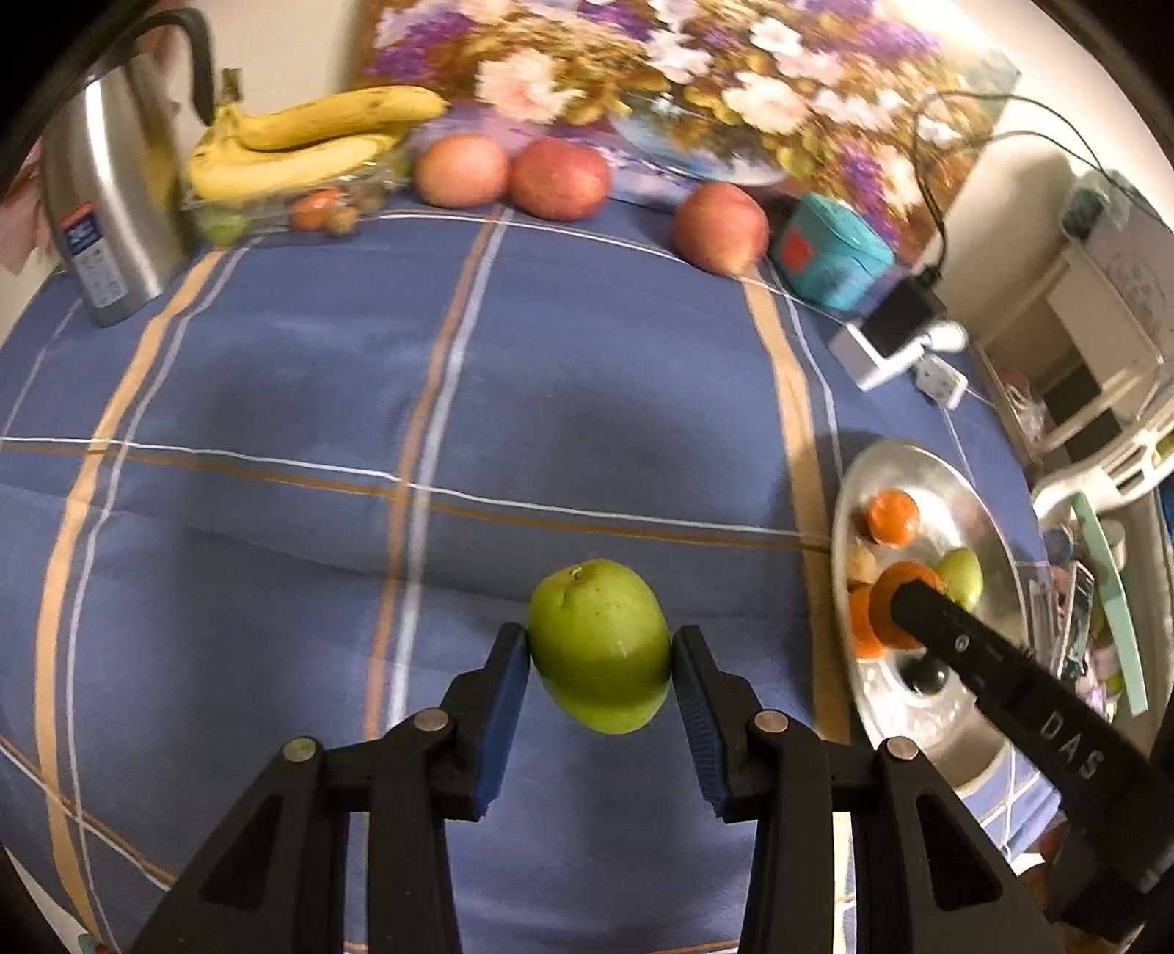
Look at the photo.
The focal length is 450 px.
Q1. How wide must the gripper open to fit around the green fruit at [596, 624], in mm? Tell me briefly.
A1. To fit around the green fruit at [596, 624], the fingers should spread 36 mm.

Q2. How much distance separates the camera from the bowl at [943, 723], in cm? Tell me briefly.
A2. The z-distance from the camera to the bowl at [943, 723] is 21.0 cm.

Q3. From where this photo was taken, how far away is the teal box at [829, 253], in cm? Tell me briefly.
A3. In camera coordinates, the teal box at [829, 253] has a depth of 29.3 cm.

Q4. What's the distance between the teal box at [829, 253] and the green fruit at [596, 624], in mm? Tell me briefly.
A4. Straight-line distance, the teal box at [829, 253] to the green fruit at [596, 624]: 366 mm.

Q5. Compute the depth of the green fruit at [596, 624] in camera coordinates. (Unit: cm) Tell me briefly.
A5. The green fruit at [596, 624] lies at roughly 10.8 cm from the camera.

